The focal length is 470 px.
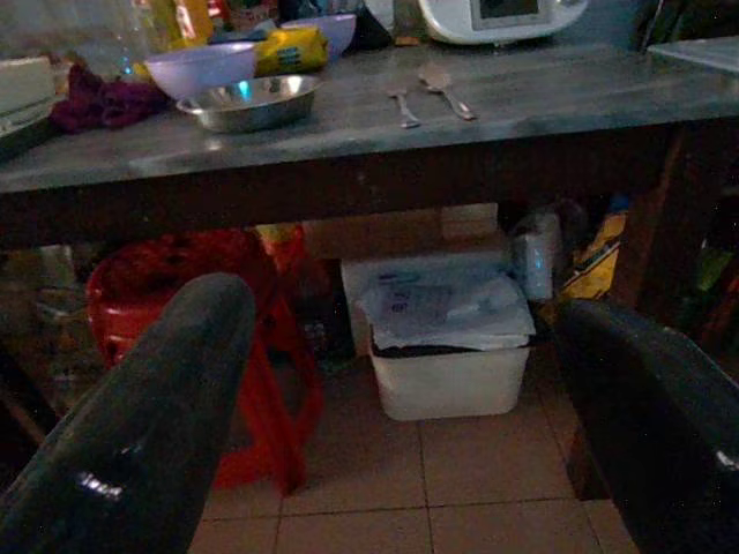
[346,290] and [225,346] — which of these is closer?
[225,346]

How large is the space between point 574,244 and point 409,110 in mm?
732

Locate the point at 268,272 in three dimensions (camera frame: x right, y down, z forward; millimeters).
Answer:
(-191, -10, 853)

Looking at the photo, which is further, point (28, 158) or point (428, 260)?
point (428, 260)

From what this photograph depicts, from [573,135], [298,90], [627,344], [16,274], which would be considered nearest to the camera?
[627,344]

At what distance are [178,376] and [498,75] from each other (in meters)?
0.660

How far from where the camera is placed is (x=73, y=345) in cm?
103.9

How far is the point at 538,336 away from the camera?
92.4cm

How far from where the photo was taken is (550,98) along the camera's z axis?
51.2 centimetres

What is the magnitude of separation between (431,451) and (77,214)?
0.785 m

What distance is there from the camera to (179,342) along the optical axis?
7.3cm

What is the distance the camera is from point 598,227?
3.456ft

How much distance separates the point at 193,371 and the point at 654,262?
2.104 ft

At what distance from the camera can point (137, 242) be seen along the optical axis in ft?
2.770

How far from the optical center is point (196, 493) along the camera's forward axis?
70 millimetres

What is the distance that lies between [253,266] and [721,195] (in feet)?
2.172

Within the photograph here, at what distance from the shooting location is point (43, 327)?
1.016 m

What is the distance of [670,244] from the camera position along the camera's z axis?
1.872 feet

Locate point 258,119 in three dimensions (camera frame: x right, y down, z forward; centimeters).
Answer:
(-12.0, -16.5, 48.4)

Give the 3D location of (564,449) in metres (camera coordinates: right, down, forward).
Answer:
(0.395, 0.354, 0.967)

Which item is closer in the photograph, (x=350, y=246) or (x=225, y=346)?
(x=225, y=346)

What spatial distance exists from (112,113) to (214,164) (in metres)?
0.221

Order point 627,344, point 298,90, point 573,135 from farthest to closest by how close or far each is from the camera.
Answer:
point 298,90 > point 573,135 > point 627,344
